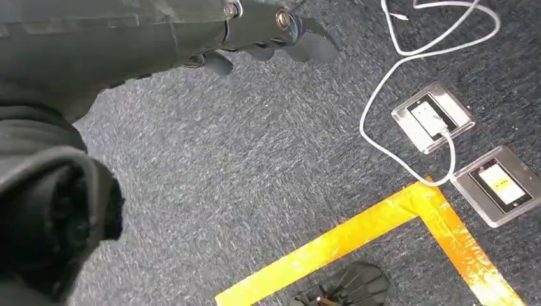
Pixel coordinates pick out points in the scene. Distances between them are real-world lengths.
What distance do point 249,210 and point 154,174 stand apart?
0.364m

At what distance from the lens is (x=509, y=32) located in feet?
1.762

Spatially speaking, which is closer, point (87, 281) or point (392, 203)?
point (392, 203)

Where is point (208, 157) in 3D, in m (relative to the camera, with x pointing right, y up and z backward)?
(-0.195, -0.008, -0.807)

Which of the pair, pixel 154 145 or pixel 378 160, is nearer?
pixel 378 160

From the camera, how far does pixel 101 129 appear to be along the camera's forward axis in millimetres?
1014

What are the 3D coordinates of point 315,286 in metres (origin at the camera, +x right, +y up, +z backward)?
(0.095, -0.314, -0.644)

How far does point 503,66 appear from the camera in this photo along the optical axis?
535 millimetres

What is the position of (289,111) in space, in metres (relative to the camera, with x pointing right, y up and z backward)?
(0.039, 0.111, -0.718)

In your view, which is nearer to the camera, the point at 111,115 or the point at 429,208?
the point at 429,208

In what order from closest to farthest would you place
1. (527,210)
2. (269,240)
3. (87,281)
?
1. (527,210)
2. (269,240)
3. (87,281)

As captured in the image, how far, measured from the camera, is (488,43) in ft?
1.801

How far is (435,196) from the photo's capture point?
1.836 feet

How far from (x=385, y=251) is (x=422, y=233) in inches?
3.35

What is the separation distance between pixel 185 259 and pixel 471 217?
729mm

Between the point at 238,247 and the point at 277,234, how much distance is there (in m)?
0.125

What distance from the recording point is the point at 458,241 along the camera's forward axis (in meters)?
0.535

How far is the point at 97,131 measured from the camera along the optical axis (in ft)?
3.353

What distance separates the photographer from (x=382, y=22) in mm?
642

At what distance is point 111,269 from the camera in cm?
92.5

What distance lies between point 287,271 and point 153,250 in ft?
1.484

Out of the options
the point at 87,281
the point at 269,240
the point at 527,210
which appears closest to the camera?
the point at 527,210

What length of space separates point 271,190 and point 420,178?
34.9 centimetres
